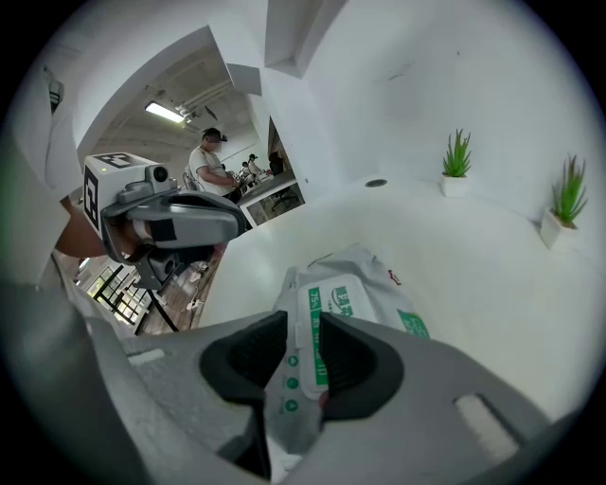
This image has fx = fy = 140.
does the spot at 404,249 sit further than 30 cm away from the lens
No.
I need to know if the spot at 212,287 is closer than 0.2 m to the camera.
No.
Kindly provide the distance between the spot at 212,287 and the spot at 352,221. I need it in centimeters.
34.7
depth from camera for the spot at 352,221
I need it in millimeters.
290
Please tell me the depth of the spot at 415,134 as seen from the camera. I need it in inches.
10.1
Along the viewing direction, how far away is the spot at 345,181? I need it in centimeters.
77.6
